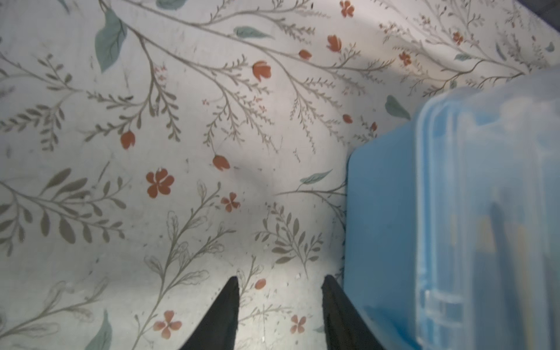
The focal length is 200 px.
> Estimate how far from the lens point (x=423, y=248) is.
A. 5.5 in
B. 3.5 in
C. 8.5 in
B
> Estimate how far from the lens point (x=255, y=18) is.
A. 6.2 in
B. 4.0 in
A
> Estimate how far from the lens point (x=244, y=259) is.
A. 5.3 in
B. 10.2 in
A
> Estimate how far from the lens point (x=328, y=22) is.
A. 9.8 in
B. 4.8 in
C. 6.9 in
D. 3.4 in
C
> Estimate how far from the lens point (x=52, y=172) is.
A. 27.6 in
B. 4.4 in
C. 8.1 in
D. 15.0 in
B
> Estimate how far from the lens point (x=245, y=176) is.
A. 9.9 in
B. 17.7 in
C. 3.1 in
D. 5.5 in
D
